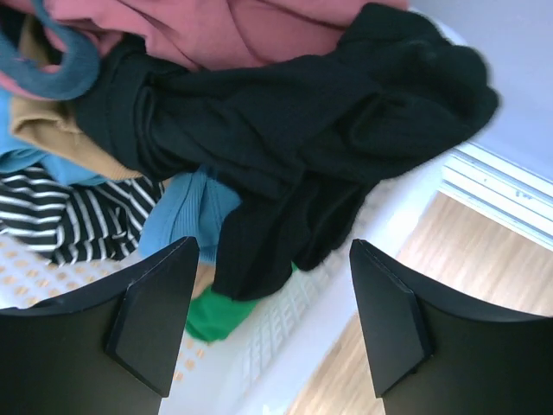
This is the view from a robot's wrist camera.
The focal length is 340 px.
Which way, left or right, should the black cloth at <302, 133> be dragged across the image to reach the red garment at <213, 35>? left
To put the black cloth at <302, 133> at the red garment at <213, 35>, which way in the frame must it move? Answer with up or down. up
